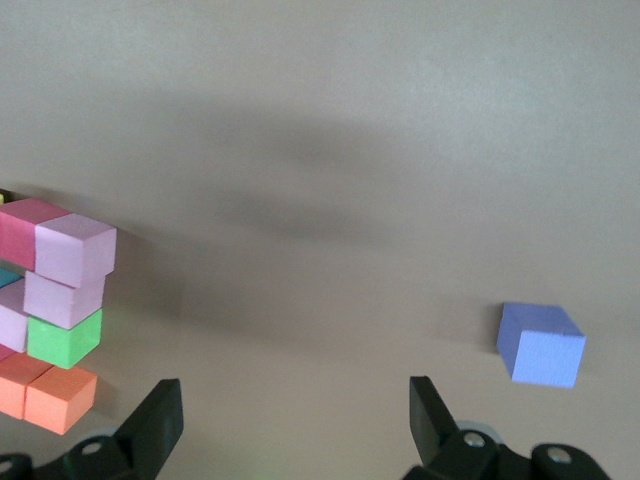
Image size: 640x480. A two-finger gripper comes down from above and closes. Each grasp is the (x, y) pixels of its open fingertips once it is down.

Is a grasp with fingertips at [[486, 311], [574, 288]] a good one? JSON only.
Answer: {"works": false, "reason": "slips"}

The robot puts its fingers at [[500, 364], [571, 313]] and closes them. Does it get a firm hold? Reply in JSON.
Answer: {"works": true}

